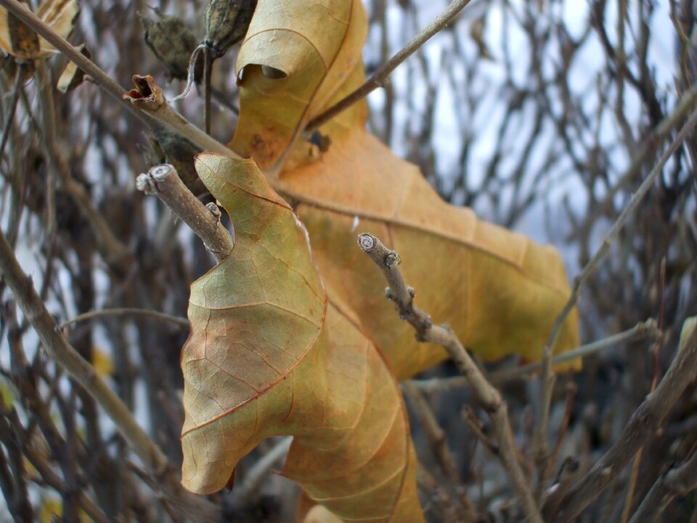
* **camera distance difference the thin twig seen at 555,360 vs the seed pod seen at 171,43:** 5.1 cm.
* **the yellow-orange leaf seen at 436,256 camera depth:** 28.4 cm.
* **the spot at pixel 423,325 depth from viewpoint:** 24.2 cm.
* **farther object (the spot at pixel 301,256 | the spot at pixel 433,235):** The spot at pixel 433,235.
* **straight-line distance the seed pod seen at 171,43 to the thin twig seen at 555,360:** 14.1 cm.
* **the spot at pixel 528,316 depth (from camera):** 31.7 cm.
